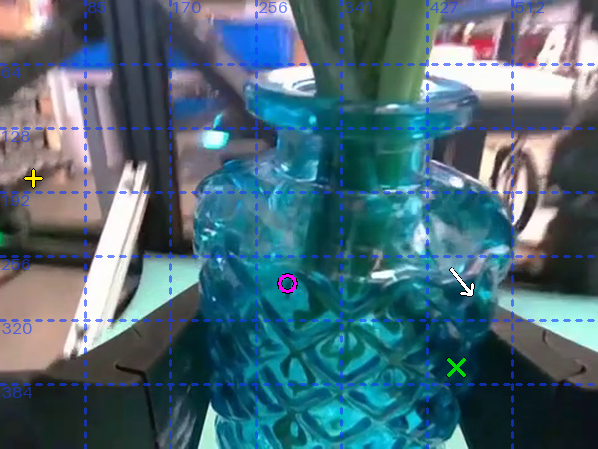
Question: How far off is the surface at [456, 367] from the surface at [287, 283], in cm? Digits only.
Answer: 3.6

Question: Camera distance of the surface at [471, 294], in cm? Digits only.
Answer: 6.9

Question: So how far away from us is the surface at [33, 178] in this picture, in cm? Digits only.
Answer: 291.2

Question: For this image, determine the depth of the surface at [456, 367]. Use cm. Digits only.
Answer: 7.4

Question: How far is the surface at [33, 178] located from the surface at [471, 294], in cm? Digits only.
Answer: 348.9

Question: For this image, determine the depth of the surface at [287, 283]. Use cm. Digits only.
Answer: 6.6

